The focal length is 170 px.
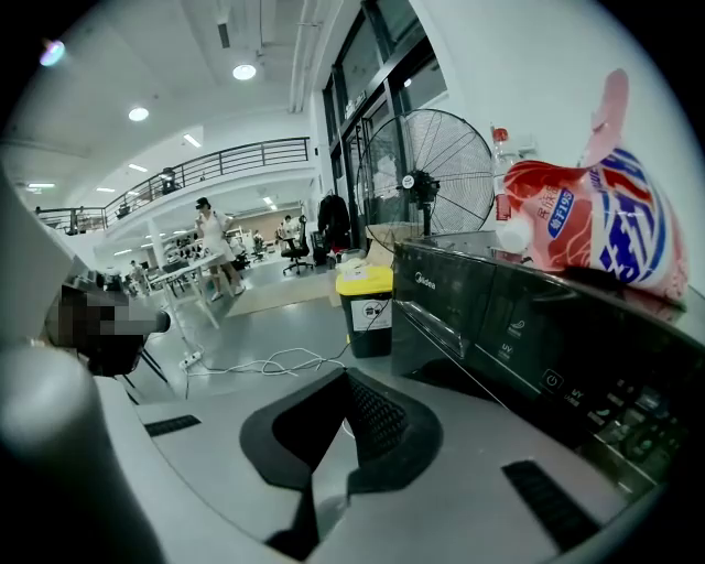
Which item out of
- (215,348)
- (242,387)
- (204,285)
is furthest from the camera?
(204,285)

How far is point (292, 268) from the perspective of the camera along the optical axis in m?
3.862

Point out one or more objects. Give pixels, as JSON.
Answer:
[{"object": "control panel", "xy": [518, 320]}]

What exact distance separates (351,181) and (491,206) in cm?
297.7

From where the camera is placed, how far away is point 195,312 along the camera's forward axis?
2.073m

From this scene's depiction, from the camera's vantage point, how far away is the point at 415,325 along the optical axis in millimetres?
277

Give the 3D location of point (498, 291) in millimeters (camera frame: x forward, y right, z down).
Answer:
(127, 143, 4)

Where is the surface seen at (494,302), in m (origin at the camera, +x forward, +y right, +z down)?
(0.133, 0.144, 0.015)

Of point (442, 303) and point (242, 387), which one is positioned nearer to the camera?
point (442, 303)

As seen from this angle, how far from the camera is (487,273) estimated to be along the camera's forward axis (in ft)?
0.447

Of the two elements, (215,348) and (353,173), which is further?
(353,173)

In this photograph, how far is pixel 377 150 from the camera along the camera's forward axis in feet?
6.347

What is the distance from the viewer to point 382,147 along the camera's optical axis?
1787 millimetres

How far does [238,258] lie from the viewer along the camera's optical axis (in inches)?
183.69

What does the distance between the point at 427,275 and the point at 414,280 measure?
36 millimetres

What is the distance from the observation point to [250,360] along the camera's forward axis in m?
1.160

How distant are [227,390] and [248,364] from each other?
10.59 inches

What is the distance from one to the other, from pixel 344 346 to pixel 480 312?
1.201 meters
